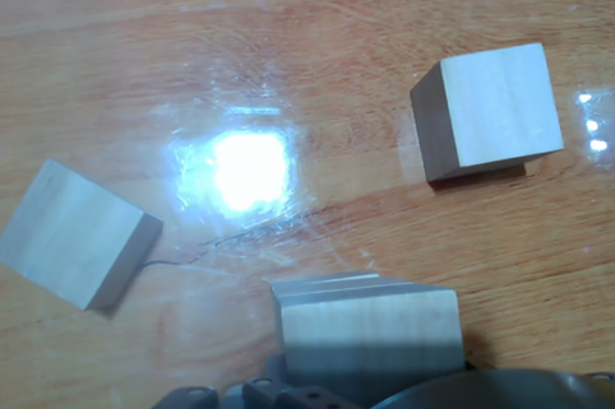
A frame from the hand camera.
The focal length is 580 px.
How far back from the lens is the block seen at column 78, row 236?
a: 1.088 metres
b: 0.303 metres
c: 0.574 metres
b
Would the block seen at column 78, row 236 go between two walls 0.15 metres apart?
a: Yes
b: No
a
